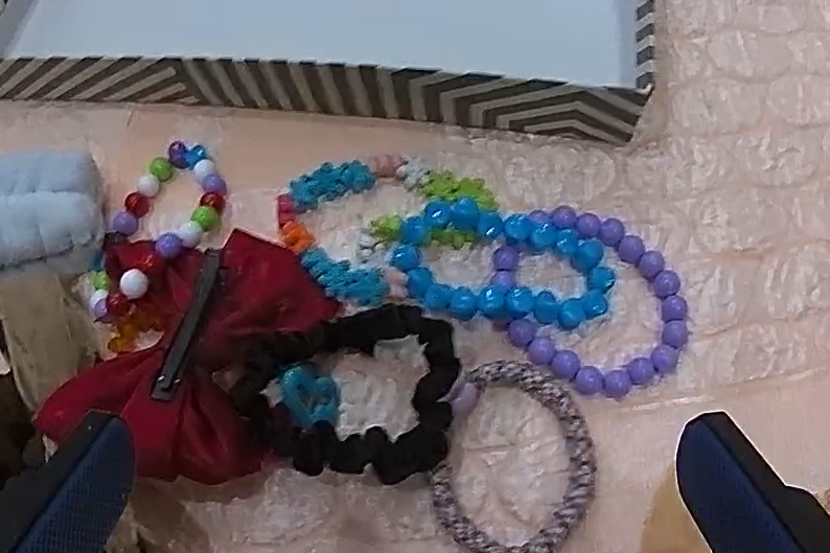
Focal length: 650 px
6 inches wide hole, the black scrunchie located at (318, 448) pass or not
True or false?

True.

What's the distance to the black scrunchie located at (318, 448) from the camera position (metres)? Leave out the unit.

0.180

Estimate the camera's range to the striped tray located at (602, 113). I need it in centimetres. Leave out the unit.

21.8

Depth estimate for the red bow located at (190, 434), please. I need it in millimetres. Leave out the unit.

174

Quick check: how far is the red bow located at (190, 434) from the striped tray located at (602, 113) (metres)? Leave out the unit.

0.172

